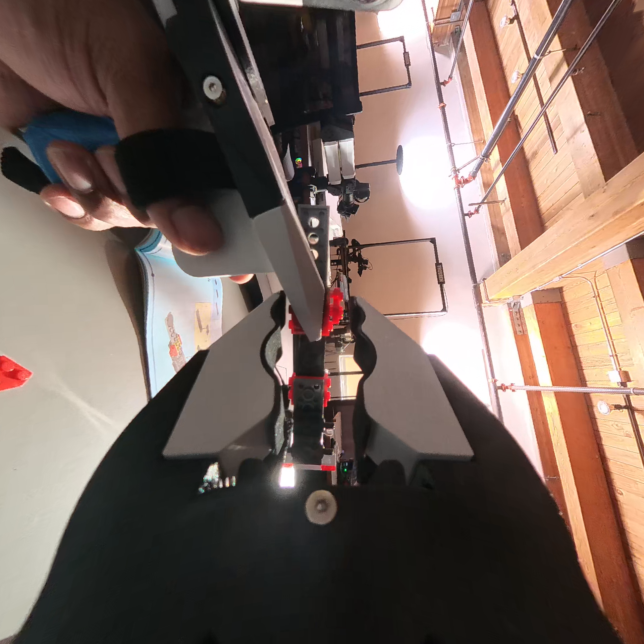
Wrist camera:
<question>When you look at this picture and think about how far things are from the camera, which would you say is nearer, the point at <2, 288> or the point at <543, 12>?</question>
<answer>the point at <2, 288></answer>
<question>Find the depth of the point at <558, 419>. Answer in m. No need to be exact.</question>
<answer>3.0 m</answer>
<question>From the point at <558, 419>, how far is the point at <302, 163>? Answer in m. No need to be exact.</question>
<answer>3.7 m</answer>
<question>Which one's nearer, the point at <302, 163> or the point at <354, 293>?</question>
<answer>the point at <302, 163></answer>
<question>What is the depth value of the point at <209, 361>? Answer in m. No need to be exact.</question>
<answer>0.1 m</answer>
